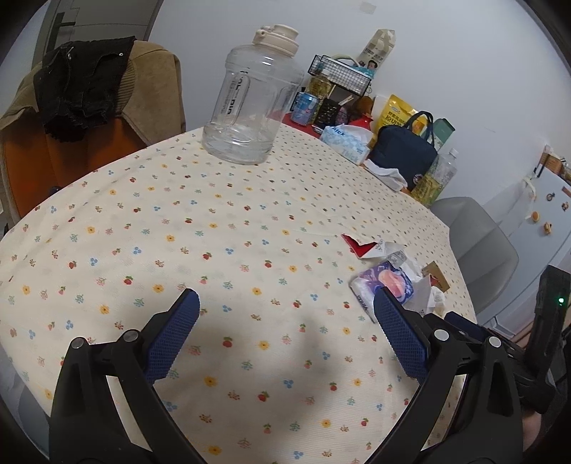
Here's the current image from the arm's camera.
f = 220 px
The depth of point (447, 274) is 36.4 centimeters.
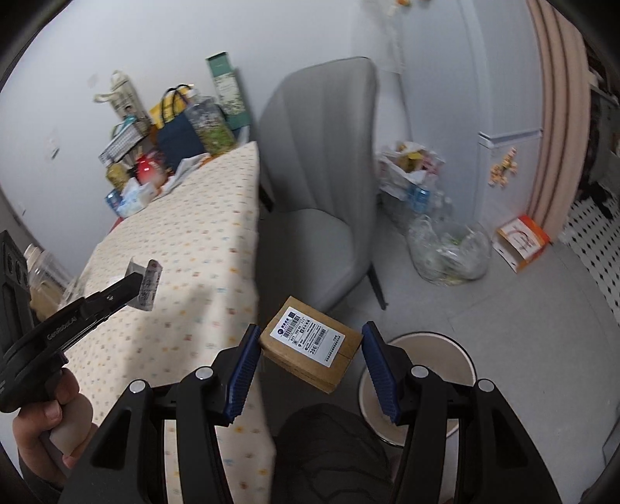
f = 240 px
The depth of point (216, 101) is 76.3 centimeters.
